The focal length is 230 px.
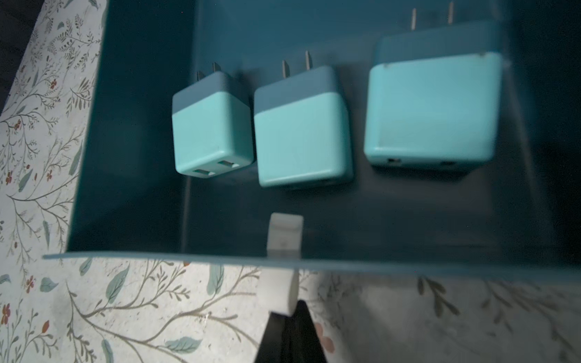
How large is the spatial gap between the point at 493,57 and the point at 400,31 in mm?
48

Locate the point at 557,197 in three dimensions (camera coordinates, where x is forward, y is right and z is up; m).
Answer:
(0.080, 0.094, -0.005)

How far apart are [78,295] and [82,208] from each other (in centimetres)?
13.6

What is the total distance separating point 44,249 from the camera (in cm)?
23.2

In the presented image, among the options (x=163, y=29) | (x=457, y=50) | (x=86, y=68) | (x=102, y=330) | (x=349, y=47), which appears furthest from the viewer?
(x=86, y=68)

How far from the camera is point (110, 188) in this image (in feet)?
0.392

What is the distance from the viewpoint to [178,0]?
162mm

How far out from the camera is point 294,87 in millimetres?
106

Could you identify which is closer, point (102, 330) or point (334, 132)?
point (334, 132)

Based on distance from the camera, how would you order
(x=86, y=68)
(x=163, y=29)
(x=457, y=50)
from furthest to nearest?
(x=86, y=68) > (x=163, y=29) > (x=457, y=50)

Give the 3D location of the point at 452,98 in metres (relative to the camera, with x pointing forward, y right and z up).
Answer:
(0.079, 0.056, 0.027)

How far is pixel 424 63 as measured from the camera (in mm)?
84

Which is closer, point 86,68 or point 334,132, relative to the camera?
point 334,132

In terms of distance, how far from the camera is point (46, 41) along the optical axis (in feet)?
1.168

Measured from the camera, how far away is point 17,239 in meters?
0.261

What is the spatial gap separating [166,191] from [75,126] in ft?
0.661

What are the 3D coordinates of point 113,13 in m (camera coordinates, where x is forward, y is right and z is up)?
(0.126, -0.095, 0.084)

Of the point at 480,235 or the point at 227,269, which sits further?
the point at 227,269

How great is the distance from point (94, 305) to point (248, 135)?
0.179 metres

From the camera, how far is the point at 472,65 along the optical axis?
7.8cm

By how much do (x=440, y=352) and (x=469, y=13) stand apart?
0.435 feet

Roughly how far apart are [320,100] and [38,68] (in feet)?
1.538

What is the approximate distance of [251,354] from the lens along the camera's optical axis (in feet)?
0.398
